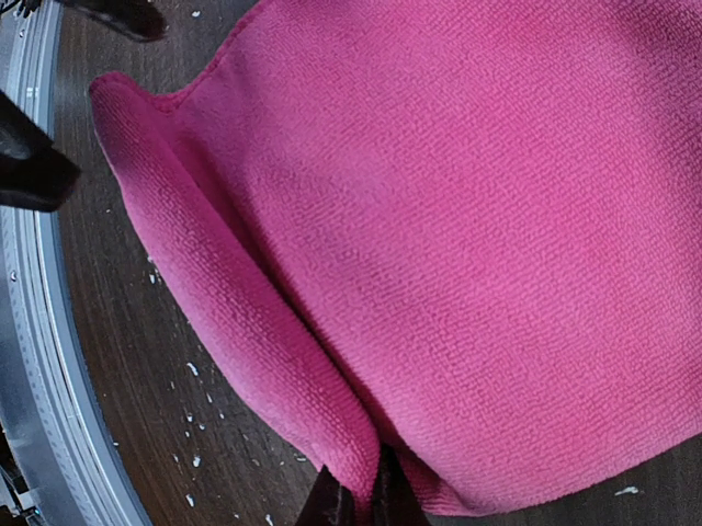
the spot at (71, 456) range from camera - 21.3 centimetres
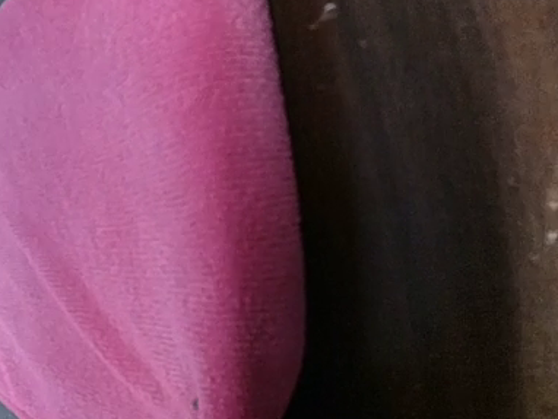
the spot at (72, 135) range from camera - 11.2 centimetres
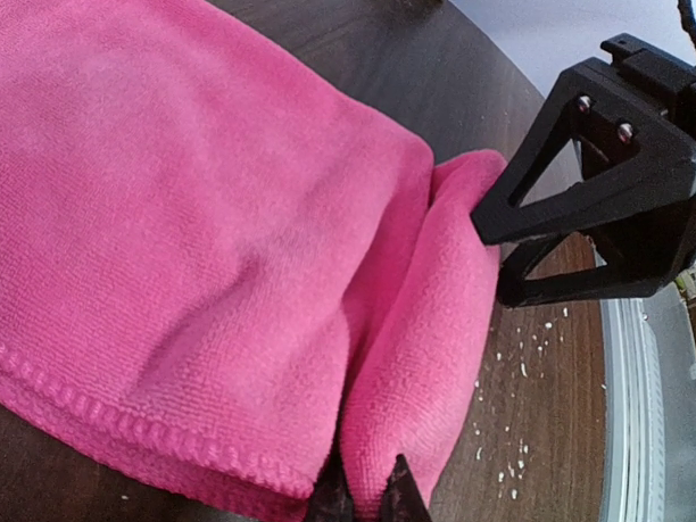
the spot at (137, 298) range from camera - 8.2 centimetres
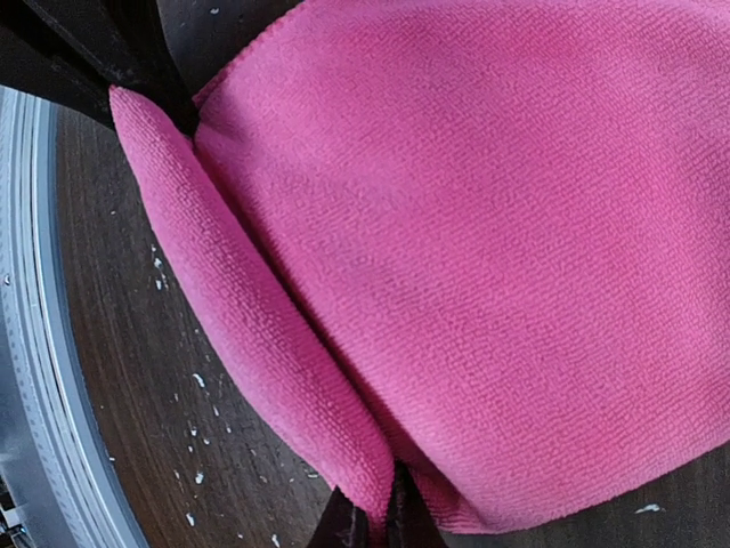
the spot at (460, 430) range from camera - 7.1 centimetres
